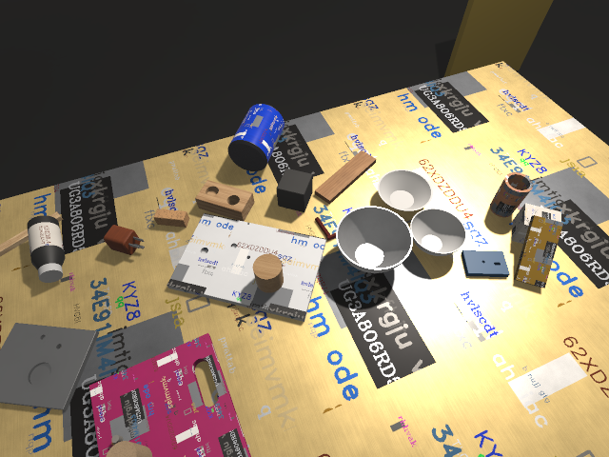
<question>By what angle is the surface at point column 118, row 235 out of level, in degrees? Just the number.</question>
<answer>2</answer>
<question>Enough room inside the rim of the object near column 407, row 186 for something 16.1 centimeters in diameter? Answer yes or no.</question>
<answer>No</answer>
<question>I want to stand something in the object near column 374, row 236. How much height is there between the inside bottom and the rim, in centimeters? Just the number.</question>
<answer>5.4</answer>
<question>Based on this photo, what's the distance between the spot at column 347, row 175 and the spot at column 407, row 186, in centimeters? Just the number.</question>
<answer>10.7</answer>
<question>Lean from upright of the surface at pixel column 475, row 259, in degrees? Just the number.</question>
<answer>90</answer>
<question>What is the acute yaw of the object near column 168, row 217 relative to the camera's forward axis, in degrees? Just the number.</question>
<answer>82</answer>
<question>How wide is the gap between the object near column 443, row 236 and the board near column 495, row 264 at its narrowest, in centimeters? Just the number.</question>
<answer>1.7</answer>
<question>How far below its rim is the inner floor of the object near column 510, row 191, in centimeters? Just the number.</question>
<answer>6.3</answer>
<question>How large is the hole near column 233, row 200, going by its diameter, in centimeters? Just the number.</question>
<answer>2.1</answer>
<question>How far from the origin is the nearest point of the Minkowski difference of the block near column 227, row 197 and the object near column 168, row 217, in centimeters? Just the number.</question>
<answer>2.5</answer>
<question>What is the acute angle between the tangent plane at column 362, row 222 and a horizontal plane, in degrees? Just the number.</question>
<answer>61</answer>
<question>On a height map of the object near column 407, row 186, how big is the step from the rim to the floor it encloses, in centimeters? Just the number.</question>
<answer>2.7</answer>
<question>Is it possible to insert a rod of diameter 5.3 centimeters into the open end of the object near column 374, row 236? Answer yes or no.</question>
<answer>Yes</answer>
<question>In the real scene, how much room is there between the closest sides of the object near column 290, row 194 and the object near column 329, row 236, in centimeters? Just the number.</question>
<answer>2.4</answer>
